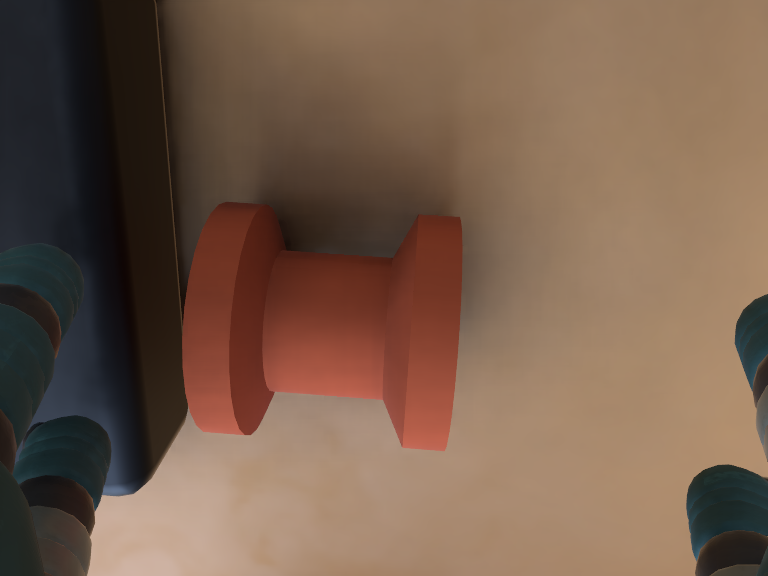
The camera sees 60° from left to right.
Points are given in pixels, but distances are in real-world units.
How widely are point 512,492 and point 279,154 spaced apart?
0.119 meters

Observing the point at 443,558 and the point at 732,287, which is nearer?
the point at 732,287

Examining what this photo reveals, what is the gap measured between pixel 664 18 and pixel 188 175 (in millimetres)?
116

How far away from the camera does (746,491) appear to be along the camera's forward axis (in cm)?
12.1

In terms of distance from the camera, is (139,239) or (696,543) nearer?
(696,543)

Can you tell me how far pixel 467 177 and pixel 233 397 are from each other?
3.00 inches

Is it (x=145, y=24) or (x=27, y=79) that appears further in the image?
(x=145, y=24)

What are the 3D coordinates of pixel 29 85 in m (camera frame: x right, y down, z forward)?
(-0.064, -0.037, 0.119)

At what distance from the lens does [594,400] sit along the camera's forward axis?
18.3cm

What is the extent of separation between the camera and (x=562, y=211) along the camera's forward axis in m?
0.163

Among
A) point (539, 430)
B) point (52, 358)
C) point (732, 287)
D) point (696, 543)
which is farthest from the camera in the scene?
point (539, 430)

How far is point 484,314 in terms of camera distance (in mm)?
175

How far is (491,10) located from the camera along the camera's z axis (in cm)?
14.6

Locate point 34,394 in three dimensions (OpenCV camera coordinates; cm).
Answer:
(-4.6, 1.4, 8.8)

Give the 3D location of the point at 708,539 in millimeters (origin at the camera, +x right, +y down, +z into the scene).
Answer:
(57, 44, 117)

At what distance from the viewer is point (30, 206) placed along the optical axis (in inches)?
5.06

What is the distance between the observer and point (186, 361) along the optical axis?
0.126 meters

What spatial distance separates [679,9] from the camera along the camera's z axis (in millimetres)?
143

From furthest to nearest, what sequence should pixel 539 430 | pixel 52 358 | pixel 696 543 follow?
pixel 539 430
pixel 696 543
pixel 52 358

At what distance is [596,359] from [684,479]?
4.9cm

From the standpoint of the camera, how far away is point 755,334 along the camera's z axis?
0.107 m

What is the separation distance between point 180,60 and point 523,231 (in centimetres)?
9.2

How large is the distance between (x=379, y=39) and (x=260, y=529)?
0.150 meters
